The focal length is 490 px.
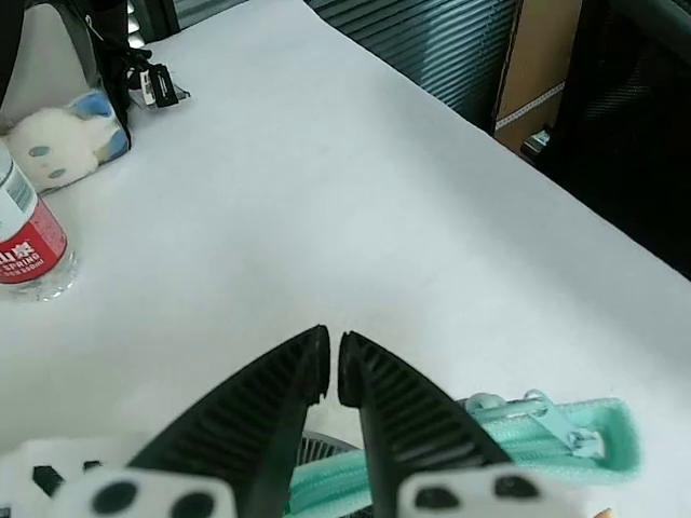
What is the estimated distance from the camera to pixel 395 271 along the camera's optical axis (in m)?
0.43

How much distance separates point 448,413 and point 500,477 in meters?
0.02

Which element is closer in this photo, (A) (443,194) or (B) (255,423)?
(B) (255,423)

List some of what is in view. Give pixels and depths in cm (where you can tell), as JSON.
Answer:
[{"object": "pouch", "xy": [563, 431]}, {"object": "toy", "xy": [58, 135], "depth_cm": 42.3}, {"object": "bottle", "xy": [26, 244], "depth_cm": 35.0}]

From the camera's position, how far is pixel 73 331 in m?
0.38

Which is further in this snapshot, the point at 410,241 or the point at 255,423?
the point at 410,241

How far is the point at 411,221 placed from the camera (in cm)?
45.5

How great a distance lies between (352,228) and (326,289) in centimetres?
6.8

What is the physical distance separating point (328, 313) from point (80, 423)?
0.644ft

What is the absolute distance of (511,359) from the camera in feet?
1.28

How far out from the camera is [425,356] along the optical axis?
388 mm

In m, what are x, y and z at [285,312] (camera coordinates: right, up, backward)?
(-0.058, -0.044, -0.402)

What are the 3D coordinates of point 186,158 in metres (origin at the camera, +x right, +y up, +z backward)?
(-0.169, 0.101, -0.485)

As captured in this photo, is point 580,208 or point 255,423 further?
point 580,208

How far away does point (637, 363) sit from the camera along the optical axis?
1.287 feet

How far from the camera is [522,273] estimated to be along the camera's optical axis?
429 mm

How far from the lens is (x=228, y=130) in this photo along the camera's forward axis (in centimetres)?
50.8

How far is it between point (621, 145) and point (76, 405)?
541mm
